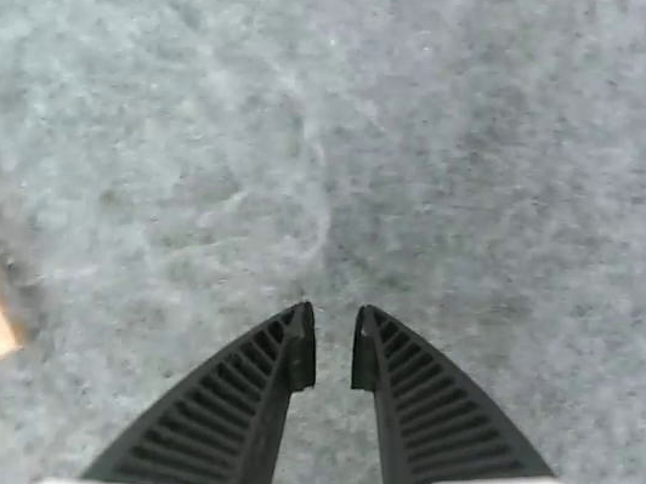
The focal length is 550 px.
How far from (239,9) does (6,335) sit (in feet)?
0.395

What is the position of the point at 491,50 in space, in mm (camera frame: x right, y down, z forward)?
(55, -63, 176)

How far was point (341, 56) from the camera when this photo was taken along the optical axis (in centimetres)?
17.6

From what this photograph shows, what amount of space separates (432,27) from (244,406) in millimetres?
135

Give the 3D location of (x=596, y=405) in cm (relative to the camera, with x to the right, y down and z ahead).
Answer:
(8.5, 5.1, 16.7)

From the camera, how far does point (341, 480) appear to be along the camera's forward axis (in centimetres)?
16.5

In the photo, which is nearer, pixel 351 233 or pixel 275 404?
pixel 275 404

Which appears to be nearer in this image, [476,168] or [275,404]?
[275,404]

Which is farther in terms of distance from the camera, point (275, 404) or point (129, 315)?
point (129, 315)

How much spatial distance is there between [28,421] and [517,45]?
0.629ft

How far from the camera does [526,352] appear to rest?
168mm

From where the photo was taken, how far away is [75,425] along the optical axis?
0.169 m

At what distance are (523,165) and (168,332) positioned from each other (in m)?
0.123

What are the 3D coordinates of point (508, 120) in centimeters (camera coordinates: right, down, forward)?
(6.0, -3.9, 17.4)

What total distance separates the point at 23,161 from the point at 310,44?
0.316 ft

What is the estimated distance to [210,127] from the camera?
0.574ft

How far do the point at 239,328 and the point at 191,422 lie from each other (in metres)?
0.076

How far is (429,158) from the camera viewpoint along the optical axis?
17.3cm

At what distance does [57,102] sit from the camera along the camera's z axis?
0.580 ft

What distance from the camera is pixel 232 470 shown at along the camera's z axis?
3.33 inches

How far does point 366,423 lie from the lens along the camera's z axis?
0.546 ft
